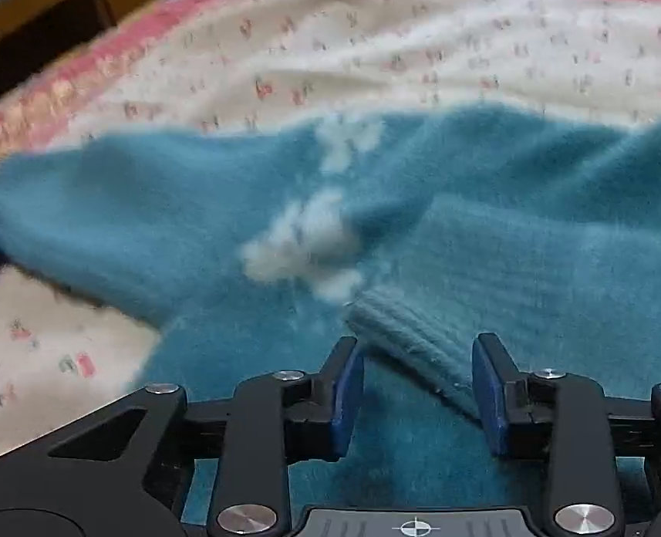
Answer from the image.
In camera coordinates, the surface at (217, 173) has a depth of 30.4 cm.
Measured in 3D, the distance from the surface at (454, 175) to the surface at (217, 173) is 12.9 cm.
The additional distance from the camera to the surface at (454, 175), beyond the surface at (265, 439), is 17.0 cm.
Along the camera's viewing axis, the surface at (72, 251) is 28.5 cm out.
The surface at (359, 262) lies at roughly 22.4 cm from the camera.
Given the surface at (172, 419) and the surface at (278, 65), the farther one from the lens is the surface at (278, 65).
